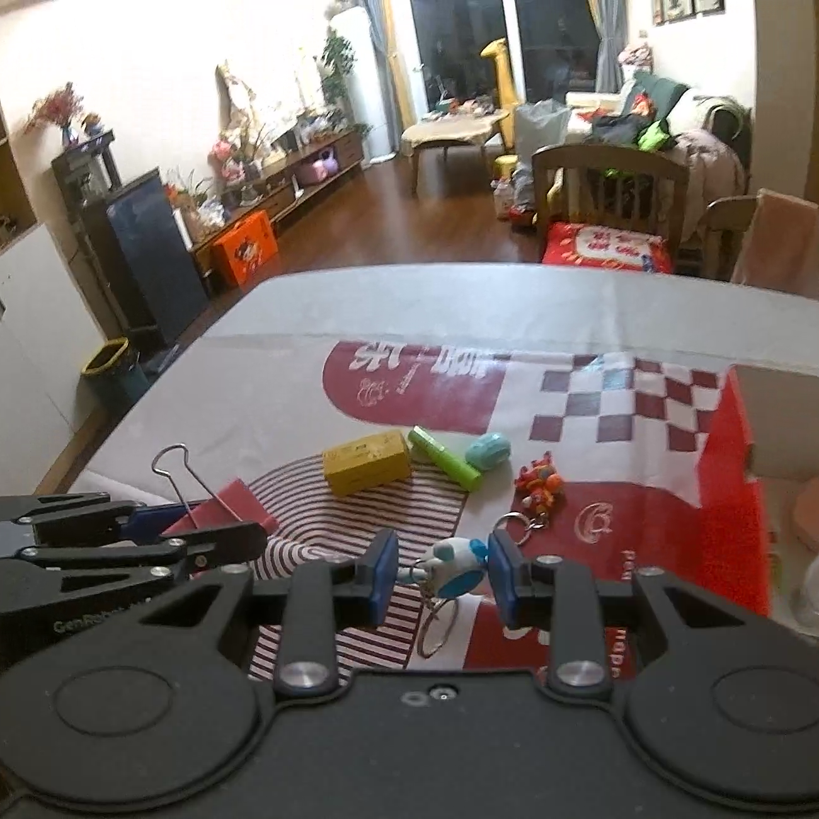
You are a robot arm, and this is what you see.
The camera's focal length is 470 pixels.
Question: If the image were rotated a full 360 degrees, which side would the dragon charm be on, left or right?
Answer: Right.

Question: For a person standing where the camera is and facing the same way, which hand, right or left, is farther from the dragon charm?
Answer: Left.

